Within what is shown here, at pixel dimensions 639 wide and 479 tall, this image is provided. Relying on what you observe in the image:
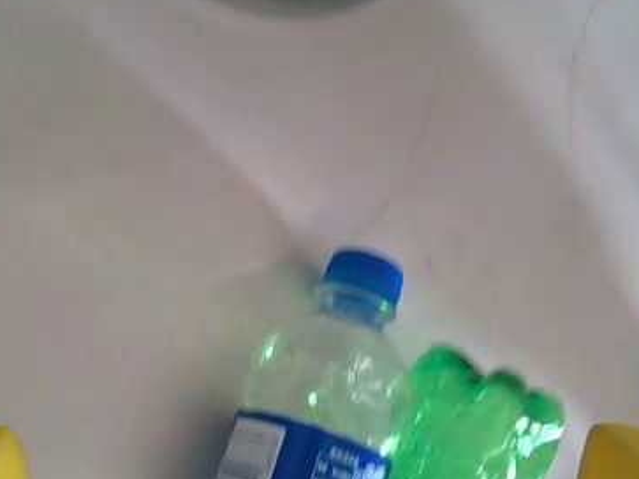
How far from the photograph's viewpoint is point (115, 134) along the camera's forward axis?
0.246 m

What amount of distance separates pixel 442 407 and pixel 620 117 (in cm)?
25.2

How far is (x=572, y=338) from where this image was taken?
372 millimetres

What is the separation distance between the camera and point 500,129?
35.9cm

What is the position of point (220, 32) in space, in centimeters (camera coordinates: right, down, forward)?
(-4.0, -8.3, 27.4)

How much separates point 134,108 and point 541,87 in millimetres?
233

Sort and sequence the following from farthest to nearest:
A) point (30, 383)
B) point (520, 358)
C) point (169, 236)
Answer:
point (520, 358)
point (169, 236)
point (30, 383)

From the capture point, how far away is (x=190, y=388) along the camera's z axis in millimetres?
253

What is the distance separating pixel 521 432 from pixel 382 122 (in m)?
0.144

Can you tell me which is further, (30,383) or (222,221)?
(222,221)

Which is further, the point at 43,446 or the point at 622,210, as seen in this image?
the point at 622,210

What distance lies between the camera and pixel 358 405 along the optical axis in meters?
0.233

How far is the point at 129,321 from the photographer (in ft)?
0.795

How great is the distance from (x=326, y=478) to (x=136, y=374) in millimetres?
75

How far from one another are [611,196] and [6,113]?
32.8 cm

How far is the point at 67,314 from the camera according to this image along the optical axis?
0.231 m

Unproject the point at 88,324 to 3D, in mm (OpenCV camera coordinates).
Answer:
(-79, 29, 235)

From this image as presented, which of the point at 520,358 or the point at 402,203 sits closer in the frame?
the point at 402,203

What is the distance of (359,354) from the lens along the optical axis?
0.807ft

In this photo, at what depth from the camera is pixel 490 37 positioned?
36.2 centimetres

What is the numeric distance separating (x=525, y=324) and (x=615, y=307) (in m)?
0.075

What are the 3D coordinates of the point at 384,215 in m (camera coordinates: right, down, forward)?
(0.029, -0.011, 0.311)

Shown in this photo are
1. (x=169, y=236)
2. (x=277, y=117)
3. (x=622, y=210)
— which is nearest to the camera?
(x=169, y=236)
